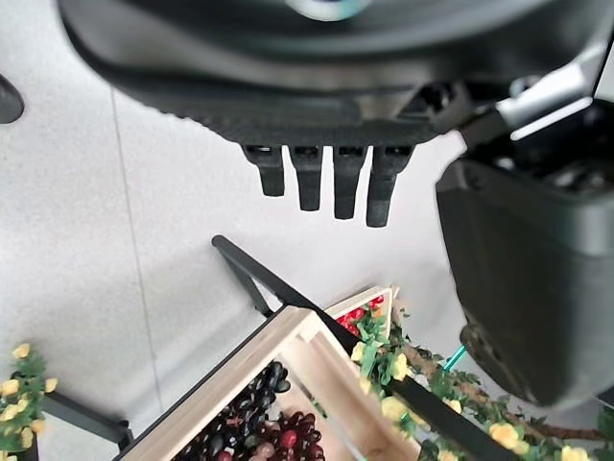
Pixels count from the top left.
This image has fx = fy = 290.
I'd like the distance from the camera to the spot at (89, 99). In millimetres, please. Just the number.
452
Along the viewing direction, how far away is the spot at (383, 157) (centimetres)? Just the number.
10.1
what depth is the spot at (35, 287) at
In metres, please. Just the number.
0.484
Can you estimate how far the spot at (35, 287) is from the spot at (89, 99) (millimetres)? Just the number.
324
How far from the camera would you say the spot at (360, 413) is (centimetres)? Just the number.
45.9
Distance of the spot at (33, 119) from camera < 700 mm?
yes
